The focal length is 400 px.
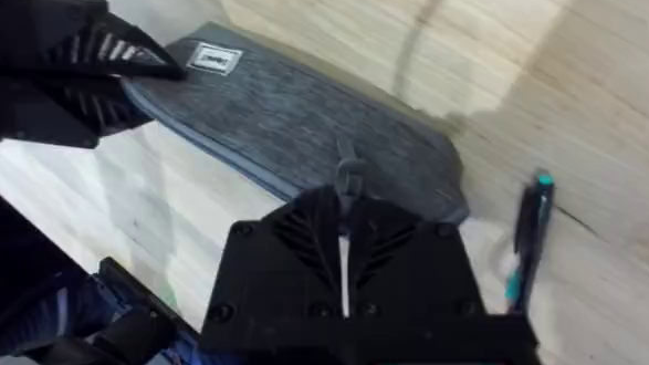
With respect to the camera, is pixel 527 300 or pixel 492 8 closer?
pixel 492 8

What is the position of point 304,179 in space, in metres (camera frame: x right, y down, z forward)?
(-0.010, -0.002, 0.214)

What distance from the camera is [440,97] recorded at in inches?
9.73

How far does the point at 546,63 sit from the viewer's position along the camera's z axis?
0.212 meters

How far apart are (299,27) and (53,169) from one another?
1.330 feet

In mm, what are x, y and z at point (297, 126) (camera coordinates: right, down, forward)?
(-15, -32, 230)

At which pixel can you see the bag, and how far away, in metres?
(297, 126), 0.230 metres

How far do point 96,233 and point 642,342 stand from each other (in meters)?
0.558

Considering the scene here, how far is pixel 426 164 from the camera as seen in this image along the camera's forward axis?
0.744ft

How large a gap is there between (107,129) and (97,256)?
1.132ft

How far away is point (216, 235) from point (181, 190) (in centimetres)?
5.5

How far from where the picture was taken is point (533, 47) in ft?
0.695

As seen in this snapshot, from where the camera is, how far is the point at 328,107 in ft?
0.777

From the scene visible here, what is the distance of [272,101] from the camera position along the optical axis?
0.792ft

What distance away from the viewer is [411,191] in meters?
0.213

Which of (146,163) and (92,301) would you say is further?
(92,301)

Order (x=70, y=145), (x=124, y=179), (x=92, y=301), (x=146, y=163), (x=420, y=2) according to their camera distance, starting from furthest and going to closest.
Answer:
(x=92, y=301)
(x=124, y=179)
(x=146, y=163)
(x=70, y=145)
(x=420, y=2)

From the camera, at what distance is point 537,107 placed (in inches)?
8.77
